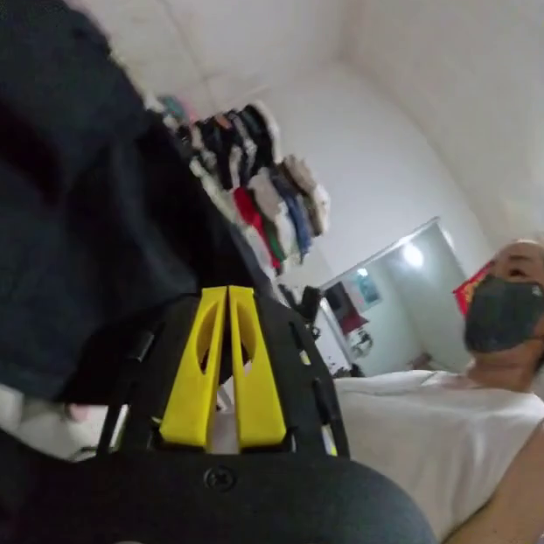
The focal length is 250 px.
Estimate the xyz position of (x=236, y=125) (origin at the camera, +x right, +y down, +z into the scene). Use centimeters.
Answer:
(-14.6, -69.7, 105.1)

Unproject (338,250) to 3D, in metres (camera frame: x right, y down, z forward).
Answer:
(0.569, -0.186, 2.096)

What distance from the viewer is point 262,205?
3.054 feet

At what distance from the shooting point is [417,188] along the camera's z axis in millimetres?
2141

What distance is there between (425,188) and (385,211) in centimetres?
56.3

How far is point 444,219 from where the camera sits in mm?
2117

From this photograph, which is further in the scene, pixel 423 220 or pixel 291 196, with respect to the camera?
pixel 423 220

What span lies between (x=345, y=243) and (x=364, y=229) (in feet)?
0.738

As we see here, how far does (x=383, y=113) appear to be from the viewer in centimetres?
221.8

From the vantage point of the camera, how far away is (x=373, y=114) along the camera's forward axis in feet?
7.267

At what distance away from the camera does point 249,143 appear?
3.451 feet

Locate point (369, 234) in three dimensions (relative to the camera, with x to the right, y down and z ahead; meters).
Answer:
(0.866, -0.330, 2.105)

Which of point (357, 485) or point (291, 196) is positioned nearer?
point (357, 485)

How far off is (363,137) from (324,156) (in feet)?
1.591

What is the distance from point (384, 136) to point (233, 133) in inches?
75.42

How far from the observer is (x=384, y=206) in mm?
2124

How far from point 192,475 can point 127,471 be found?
0.051ft

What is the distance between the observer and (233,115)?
42.76 inches

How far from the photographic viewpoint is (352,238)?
210.4 centimetres

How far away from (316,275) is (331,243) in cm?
31.1

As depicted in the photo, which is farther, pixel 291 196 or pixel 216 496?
pixel 291 196

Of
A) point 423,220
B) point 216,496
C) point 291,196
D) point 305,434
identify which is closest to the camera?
point 216,496

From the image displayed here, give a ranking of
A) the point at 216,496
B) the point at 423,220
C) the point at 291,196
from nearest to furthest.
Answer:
1. the point at 216,496
2. the point at 291,196
3. the point at 423,220
